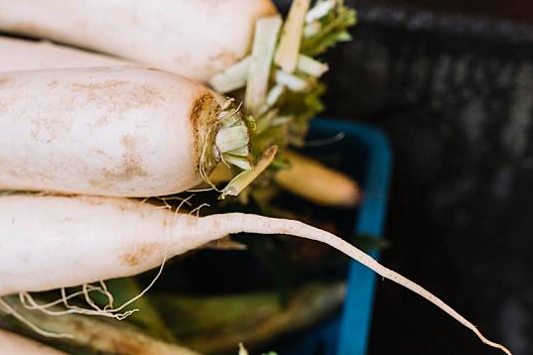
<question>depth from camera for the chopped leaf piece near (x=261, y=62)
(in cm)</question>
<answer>Depth: 60 cm.</answer>
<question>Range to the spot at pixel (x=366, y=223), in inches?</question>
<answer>About 26 in from the camera.</answer>
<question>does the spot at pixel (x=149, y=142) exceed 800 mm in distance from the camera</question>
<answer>No.</answer>
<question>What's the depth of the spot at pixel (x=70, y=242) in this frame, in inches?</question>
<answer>21 in.</answer>
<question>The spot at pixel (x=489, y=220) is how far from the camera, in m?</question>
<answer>Somewhere near 0.86 m.</answer>
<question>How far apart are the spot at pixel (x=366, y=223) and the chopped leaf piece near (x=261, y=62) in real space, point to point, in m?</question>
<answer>That's roughly 0.13 m.</answer>
